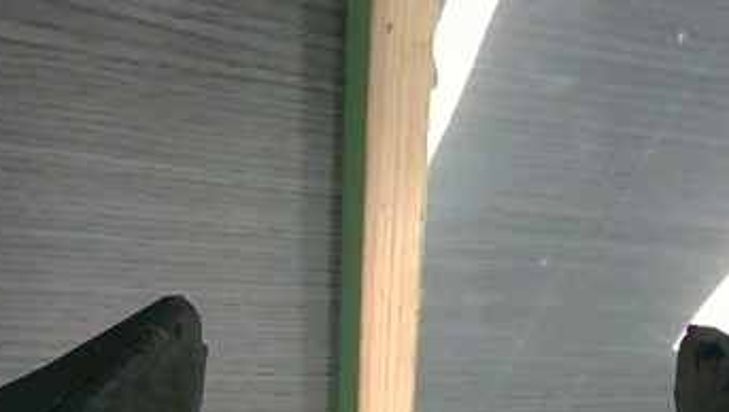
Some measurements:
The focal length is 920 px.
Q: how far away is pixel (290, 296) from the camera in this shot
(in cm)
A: Approx. 24.0 centimeters
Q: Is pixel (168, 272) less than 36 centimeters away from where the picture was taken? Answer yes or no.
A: Yes
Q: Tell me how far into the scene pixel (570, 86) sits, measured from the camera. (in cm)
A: Approx. 24.2 centimeters
